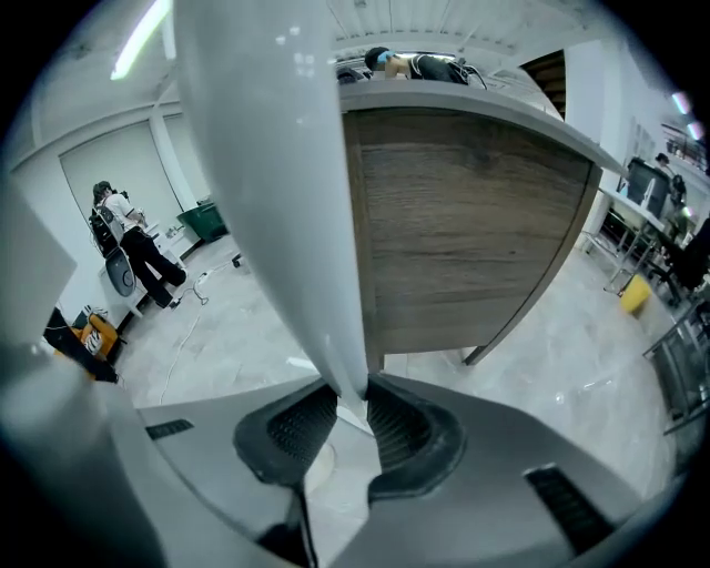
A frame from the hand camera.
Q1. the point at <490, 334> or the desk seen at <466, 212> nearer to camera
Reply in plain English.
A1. It's the desk seen at <466, 212>.

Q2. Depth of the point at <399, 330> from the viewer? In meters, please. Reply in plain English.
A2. 0.349m or so.

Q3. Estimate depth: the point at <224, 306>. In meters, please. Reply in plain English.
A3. It's 1.089m away.

